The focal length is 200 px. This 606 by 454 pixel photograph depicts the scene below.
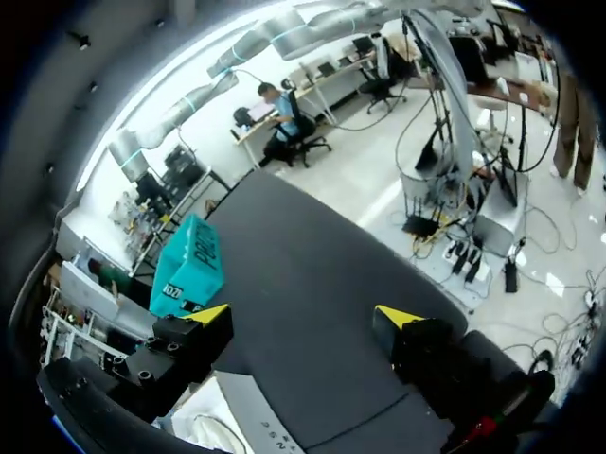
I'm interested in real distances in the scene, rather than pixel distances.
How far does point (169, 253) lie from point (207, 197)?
8.649 feet

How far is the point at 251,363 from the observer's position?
376mm

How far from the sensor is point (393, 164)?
165.3 centimetres

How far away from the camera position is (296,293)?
0.435m

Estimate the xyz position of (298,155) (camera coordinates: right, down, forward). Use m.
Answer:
(-0.072, -1.136, 2.812)

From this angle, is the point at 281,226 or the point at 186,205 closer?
the point at 281,226

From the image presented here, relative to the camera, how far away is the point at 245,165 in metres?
3.243

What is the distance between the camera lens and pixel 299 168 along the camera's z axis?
256.4 centimetres

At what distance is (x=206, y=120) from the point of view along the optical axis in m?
2.579

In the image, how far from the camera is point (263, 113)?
2.709 m

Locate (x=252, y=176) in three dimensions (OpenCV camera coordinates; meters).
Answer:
(-0.298, -0.325, 1.106)

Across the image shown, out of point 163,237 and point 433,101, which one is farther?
point 163,237

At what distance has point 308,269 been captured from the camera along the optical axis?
18.12 inches

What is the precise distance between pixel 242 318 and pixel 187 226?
23.61 inches

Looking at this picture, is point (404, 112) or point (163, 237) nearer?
point (404, 112)

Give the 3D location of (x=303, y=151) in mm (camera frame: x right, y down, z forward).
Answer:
(-2, -1059, 2484)

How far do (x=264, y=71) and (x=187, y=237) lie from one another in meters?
3.233

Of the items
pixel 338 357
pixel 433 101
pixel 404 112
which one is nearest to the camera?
pixel 338 357

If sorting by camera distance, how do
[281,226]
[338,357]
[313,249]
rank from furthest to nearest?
[281,226] > [313,249] > [338,357]

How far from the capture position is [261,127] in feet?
9.748

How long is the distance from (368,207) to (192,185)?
2.488m

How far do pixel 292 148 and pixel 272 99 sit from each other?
2.577 ft

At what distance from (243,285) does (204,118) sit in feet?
10.308
